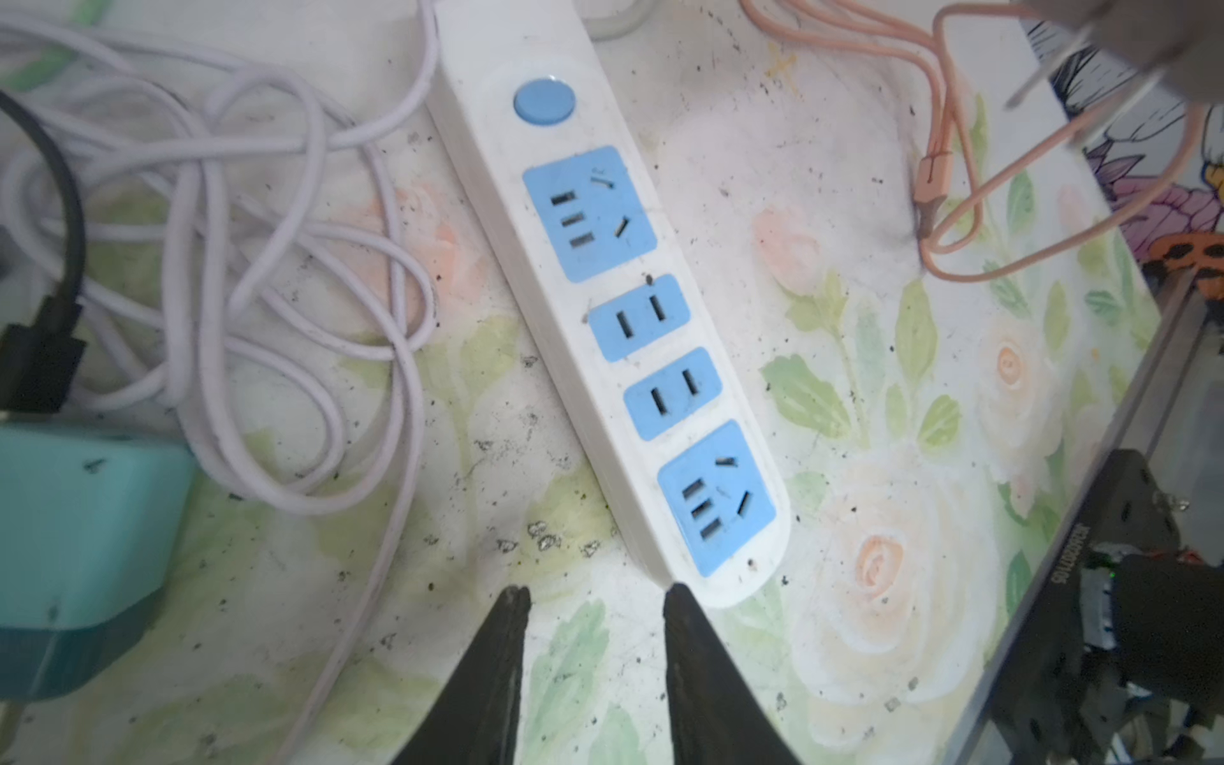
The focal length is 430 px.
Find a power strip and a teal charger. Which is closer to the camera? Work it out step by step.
Power strip: pixel (533, 131), depth ≈ 12.7 cm
Teal charger: pixel (95, 489), depth ≈ 8.4 cm
Depths: 8.4 < 12.7
Answer: teal charger
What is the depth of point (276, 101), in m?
0.130
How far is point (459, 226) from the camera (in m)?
0.144
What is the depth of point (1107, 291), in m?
0.303
